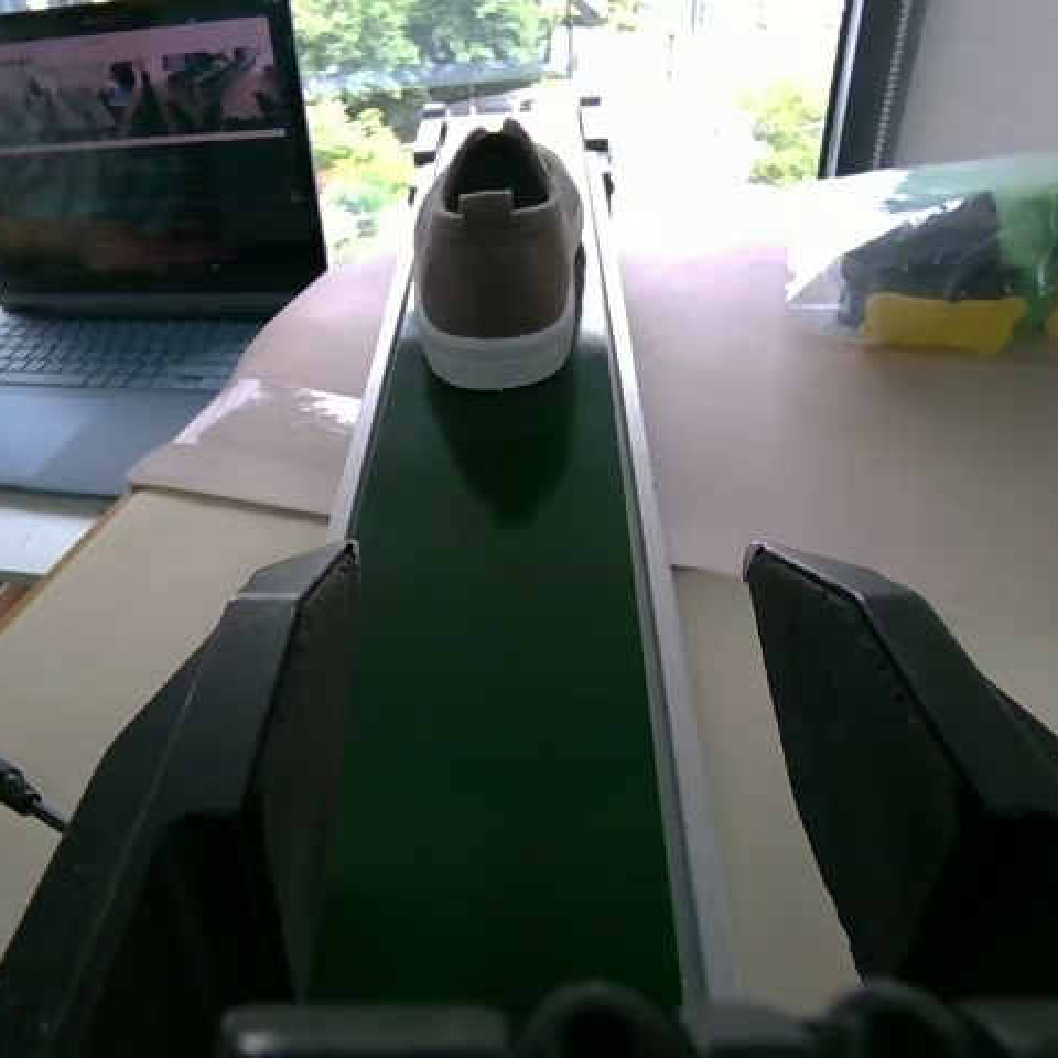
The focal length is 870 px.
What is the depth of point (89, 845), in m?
0.062
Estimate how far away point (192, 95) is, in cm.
64.7
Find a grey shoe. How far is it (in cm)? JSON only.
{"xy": [501, 214], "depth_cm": 27.9}
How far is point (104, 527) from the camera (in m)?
0.376
